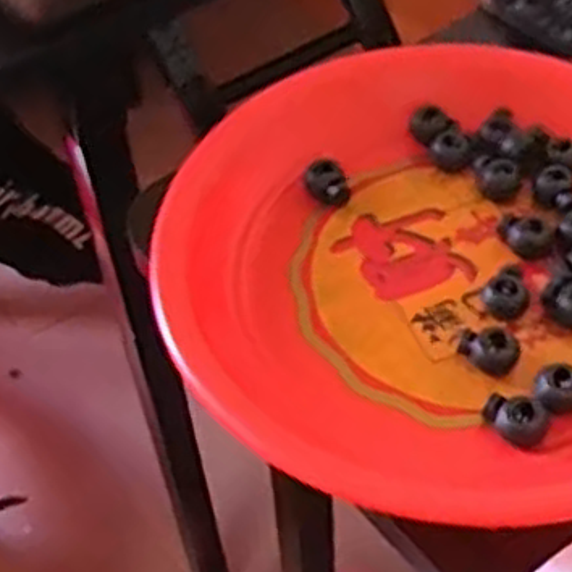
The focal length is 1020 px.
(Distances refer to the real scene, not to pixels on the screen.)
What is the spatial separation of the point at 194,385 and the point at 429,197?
0.141 meters

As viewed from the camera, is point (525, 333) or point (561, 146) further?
point (561, 146)

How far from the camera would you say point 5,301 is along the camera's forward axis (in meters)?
1.392

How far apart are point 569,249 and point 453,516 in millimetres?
131

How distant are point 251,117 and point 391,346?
12.0 centimetres

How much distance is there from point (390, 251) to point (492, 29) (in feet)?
0.552

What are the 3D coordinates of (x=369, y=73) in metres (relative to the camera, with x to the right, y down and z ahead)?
(0.037, -0.094, 0.451)

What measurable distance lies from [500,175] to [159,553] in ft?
2.536

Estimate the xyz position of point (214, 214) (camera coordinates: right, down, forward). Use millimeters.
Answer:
(-29, -29, 414)

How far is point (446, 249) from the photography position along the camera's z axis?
0.411 meters

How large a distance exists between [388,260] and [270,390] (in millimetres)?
80

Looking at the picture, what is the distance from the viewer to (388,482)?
13.12 inches

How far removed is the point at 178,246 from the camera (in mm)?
396

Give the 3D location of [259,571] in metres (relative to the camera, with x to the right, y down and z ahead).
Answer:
(-0.028, 0.303, 1.094)

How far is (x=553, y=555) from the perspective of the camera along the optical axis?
323mm

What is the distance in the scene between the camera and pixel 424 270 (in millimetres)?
406

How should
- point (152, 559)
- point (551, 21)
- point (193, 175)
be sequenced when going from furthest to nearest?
1. point (152, 559)
2. point (551, 21)
3. point (193, 175)

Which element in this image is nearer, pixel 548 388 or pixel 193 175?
pixel 548 388

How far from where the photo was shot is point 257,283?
0.404 metres

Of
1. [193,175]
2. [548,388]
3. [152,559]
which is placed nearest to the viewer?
[548,388]

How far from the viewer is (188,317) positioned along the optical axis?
14.77 inches

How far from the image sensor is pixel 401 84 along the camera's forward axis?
0.456 m
